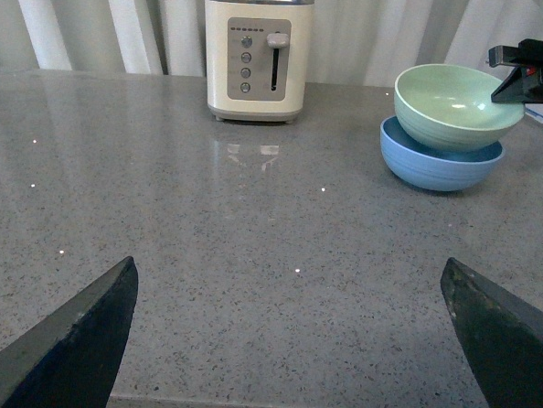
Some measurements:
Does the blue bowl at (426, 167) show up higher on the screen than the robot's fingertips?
Yes
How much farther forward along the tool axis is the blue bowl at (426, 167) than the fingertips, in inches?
About 10.4 in
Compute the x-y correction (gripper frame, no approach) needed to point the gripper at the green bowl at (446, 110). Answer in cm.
23.8 cm right, 6.8 cm down
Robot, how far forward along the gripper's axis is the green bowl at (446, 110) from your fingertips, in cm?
About 37.3 cm
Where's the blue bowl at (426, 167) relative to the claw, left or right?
Right
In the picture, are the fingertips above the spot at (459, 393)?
Yes
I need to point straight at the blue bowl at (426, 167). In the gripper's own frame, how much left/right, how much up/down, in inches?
6.9 in right, 3.8 in down
